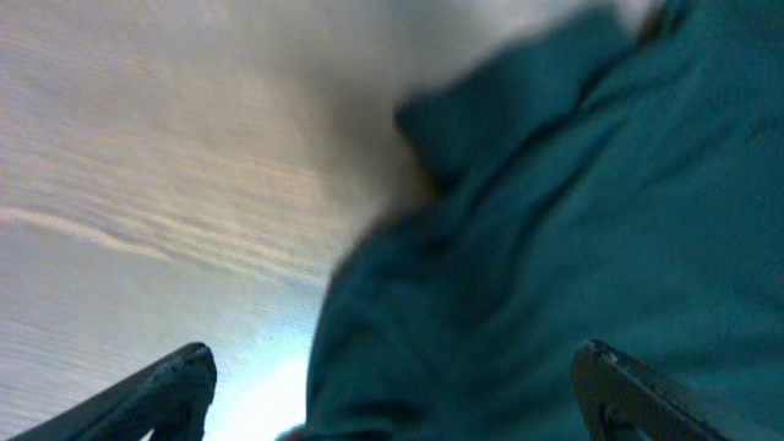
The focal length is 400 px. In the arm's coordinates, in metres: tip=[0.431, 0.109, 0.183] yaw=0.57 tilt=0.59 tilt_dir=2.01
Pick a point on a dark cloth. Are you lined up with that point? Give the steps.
Dark cloth: at (600, 146)
Where the gripper would land: (368, 301)
Gap right in the picture ≈ 0.176 m
Gap up in the picture ≈ 0.119 m
Picture right, in the arm's axes = (cos(yaw), sin(yaw)) = (cos(0.57), sin(0.57)) = (0.842, 0.540)
Picture up, in the arm's axes = (-sin(yaw), cos(yaw)) = (-0.540, 0.842)
Move = gap right × picture right + gap up × picture up = 0.176 × (0.842, 0.540) + 0.119 × (-0.540, 0.842) = (0.084, 0.195) m
Goal = tip + move = (0.431, 0.109) + (0.084, 0.195) = (0.515, 0.304) m
Length of the move = √(0.084² + 0.195²) = 0.212 m
Lined up (within 0.02 m)? 0.212 ≥ 0.02, so no
